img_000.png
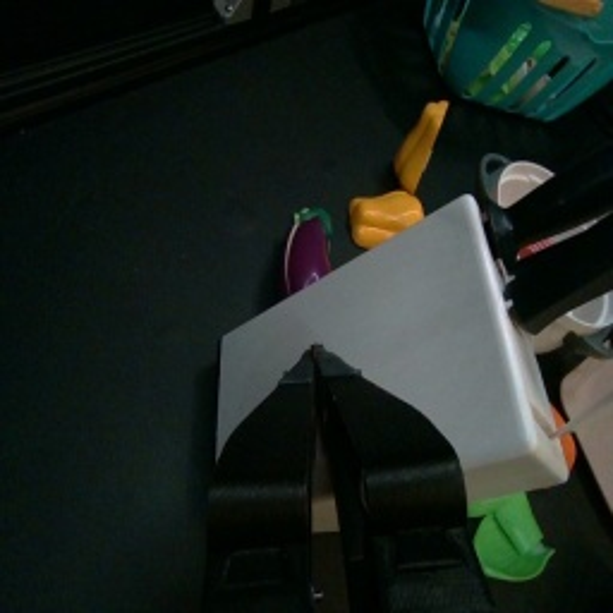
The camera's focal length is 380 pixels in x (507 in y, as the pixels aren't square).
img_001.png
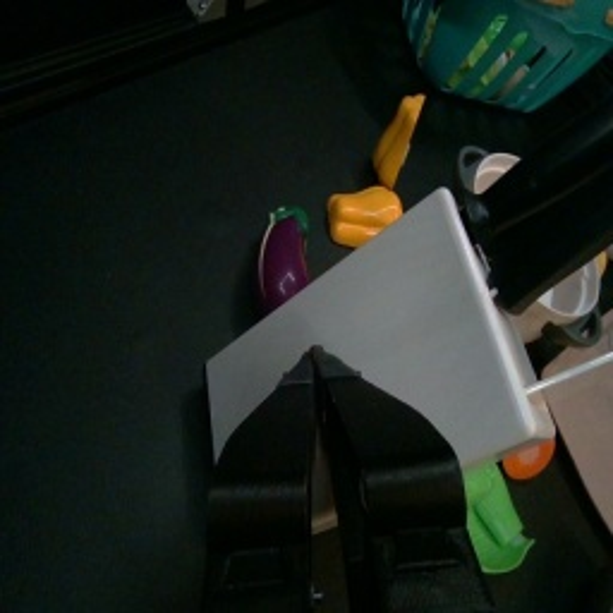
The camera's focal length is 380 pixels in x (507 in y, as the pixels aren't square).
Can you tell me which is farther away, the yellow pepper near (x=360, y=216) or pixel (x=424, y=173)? pixel (x=424, y=173)
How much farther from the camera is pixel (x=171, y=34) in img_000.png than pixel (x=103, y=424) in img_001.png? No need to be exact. 103 mm
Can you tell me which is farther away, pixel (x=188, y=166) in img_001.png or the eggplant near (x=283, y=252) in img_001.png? pixel (x=188, y=166) in img_001.png
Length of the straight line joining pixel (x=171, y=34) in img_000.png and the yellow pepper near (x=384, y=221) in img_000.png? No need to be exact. 205 mm
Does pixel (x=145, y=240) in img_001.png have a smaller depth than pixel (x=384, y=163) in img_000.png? yes
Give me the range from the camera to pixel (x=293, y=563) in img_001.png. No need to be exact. 69 mm
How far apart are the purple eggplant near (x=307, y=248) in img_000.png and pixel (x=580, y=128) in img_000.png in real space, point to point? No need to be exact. 452 mm
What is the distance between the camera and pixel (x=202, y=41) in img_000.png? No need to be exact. 314 mm
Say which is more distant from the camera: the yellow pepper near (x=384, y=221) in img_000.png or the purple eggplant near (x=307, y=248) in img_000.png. the yellow pepper
